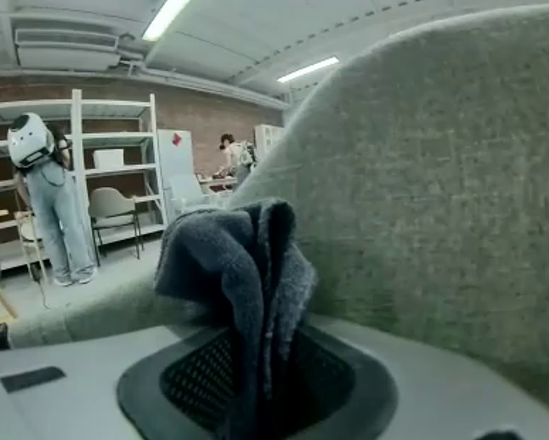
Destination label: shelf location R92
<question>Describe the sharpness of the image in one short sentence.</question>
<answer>The image is somewhat soft, and the people in the background lack fine detail.</answer>
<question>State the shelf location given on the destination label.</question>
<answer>The shelf location is R92.</answer>
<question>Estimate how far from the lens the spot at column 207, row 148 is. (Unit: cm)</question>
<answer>Roughly 409 centimeters from the viewpoint.</answer>
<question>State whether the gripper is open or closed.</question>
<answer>Can't tell; its fingers aren't clearly visible</answer>
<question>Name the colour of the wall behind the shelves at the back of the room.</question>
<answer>Reddish brown</answer>
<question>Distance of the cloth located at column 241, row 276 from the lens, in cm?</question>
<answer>Roughly 9 centimeters from the viewpoint.</answer>
